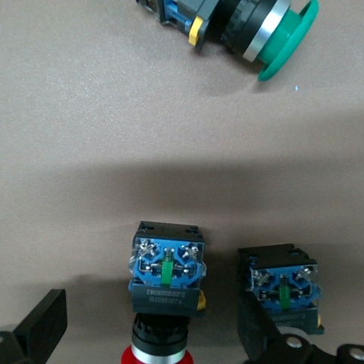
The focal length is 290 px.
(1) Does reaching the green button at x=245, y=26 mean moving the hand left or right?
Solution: right
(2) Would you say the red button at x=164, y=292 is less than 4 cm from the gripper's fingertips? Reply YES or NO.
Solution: YES
